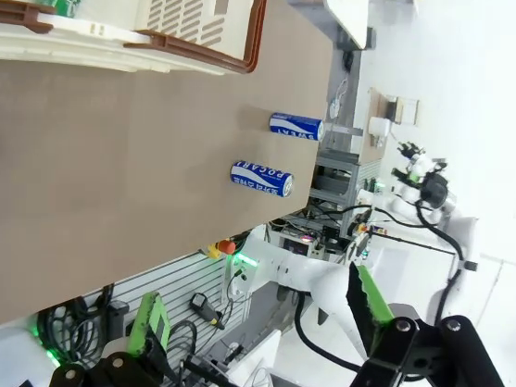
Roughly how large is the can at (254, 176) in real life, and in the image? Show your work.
Real size ≈ 13.9 cm
Endpoints: (230, 169), (292, 187)
Size in pixels = √((292 − 230)² + (187 − 169)²) = 65 px
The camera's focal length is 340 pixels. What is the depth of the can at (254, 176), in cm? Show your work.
Depth = focal length × real size ÷ size in pixels = 340 × 13.9 ÷ 65 = 72.7 cm
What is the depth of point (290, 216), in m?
3.04
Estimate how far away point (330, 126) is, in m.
2.60
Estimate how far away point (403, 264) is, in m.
2.63
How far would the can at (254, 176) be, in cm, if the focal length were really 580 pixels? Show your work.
Depth = focal length × real size ÷ size in pixels = 580 × 13.9 ÷ 65 = 124.0 cm
